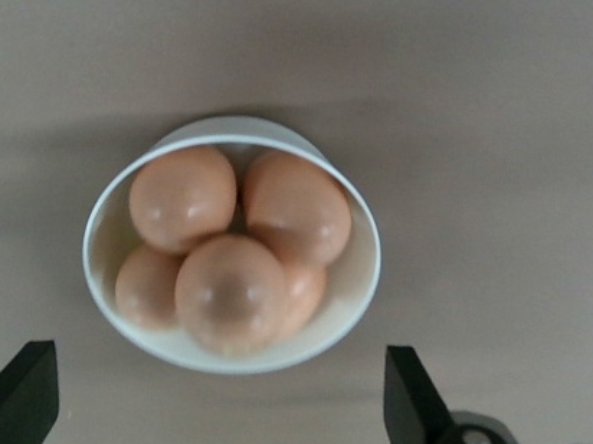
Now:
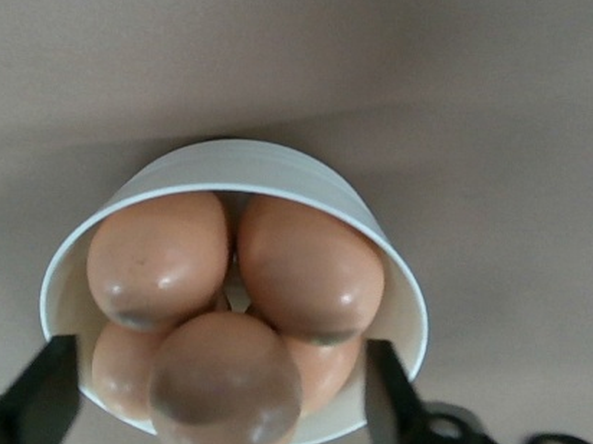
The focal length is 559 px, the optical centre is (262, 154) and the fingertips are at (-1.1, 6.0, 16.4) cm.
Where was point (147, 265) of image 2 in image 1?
[179, 197]
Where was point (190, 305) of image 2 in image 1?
[208, 231]
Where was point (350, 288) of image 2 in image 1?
[328, 223]
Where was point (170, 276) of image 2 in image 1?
[195, 207]
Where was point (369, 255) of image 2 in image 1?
[342, 200]
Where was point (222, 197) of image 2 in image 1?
[230, 158]
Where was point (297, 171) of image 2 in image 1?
[290, 138]
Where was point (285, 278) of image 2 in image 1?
[280, 212]
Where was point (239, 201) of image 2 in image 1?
[243, 162]
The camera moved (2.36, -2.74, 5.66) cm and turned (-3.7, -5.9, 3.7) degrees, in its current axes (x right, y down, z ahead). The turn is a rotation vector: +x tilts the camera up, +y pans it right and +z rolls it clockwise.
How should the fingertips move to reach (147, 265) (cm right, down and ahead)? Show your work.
Same point in image 1: (179, 197)
Lens distortion: small
With the camera's turn undone = (179, 197) rotated by (3.7, 5.9, -3.7) degrees = (239, 164)
Shift in y = 164 - 265 = -101 px
Pixels from centre = 164 - 154 = 10 px
Depth = (focal length * move down - pixels from centre * move ahead) / shift = (559 * (-2.74) - 10 * 5.66) / (-101) = (-1531.66 - 56.6) / (-101) = -1588.26 / (-101) = 15.7 cm
Right of the camera = (x - centre x) * depth / focal length = (147 - 262) * 15.7 / 559 = -3.2 cm
Down from the camera = (y - centre y) * depth / focal length = (265 - 154) * 15.7 / 559 = 3.1 cm
From the fingertips = (right, down, depth) - fingertips = (-3.2, 3.1, 15.7) - (-1.1, 6.0, 16.4) = (-2.1, -2.9, -0.7) cm
Between the fingers? no
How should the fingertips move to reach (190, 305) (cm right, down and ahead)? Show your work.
Same point in image 1: (208, 231)
Lens distortion: small
With the camera's turn undone = (208, 231) rotated by (3.7, 5.9, -3.7) degrees = (270, 196)
Shift in y = 196 - 305 = -109 px
Pixels from centre = 196 - 154 = 42 px
Depth = (focal length * move down - pixels from centre * move ahead) / shift = (559 * (-2.74) - 42 * 5.66) / (-109) = (-1531.66 - 237.72) / (-109) = -1769.38 / (-109) = 16.2 cm
Right of the camera = (x - centre x) * depth / focal length = (190 - 262) * 16.2 / 559 = -2.1 cm
Down from the camera = (y - centre y) * depth / focal length = (305 - 154) * 16.2 / 559 = 4.4 cm
From the fingertips = (right, down, depth) - fingertips = (-2.1, 4.4, 16.2) - (-1.1, 6.0, 16.4) = (-1.0, -1.6, -0.2) cm
Between the fingers? maybe
